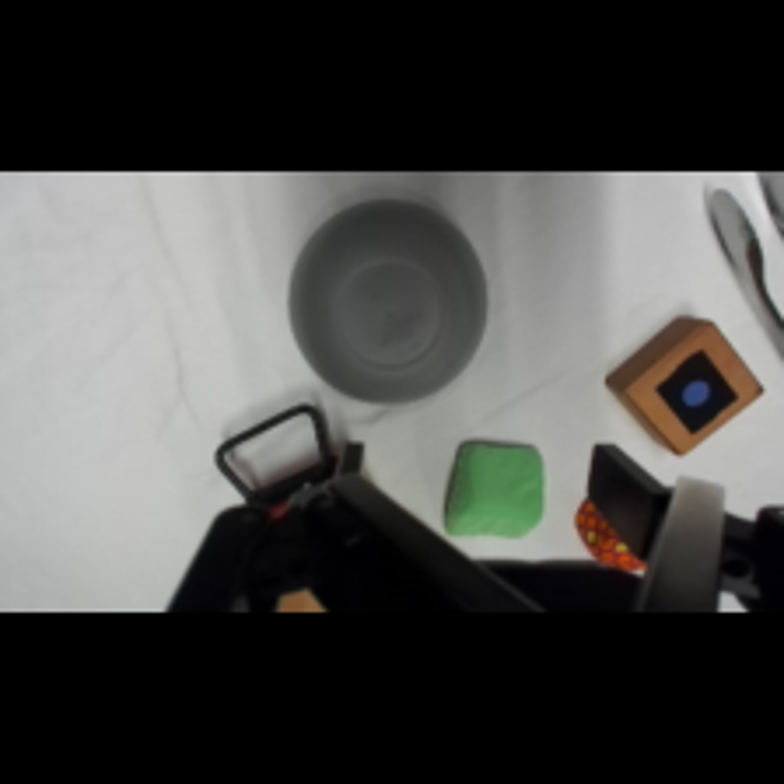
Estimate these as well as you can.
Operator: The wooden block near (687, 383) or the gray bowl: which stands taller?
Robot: It's the gray bowl.
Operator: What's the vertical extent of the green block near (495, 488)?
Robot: It's 4.4 centimetres tall.
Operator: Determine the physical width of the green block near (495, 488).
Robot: 8.2 centimetres or so.
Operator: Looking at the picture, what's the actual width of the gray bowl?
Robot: Around 15.3 centimetres across.
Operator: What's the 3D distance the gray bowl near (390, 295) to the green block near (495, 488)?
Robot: I'd say 19.7 centimetres.
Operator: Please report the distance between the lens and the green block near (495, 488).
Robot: The green block near (495, 488) sits about 38.3 centimetres away.
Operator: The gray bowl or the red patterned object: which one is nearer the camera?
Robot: The gray bowl is closer to the camera.
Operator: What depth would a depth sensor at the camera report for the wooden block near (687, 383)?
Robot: Roughly 36.0 centimetres.
